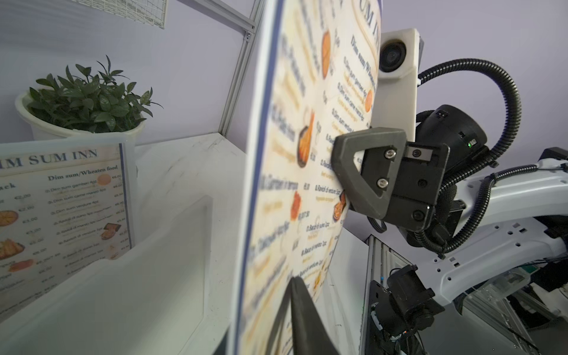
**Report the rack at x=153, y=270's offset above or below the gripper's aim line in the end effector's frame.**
Down 6.5 centimetres

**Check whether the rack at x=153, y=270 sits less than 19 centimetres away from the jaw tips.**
Yes

